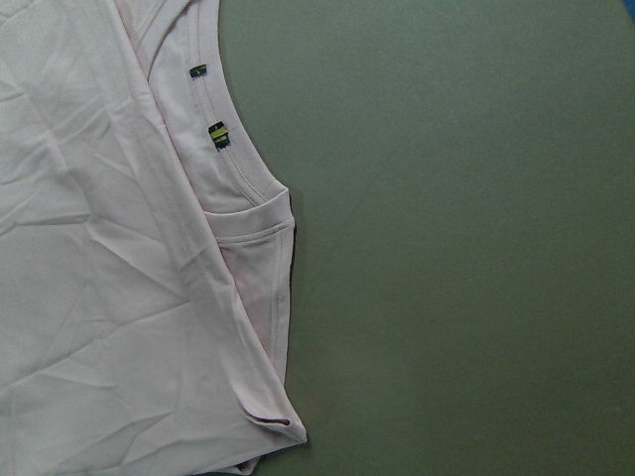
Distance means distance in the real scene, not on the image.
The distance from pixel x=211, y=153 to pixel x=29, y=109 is 16.8 cm.
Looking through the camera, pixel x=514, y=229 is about 26.3 cm away.
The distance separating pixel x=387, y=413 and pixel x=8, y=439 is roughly 29.4 cm.
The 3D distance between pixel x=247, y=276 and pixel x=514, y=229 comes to 16.8 cm.
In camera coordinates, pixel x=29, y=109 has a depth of 36.2 cm.
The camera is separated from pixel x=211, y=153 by 31.7 cm.
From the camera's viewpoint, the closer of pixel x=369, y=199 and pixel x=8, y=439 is pixel x=369, y=199.
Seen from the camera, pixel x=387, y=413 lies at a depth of 27.8 cm.
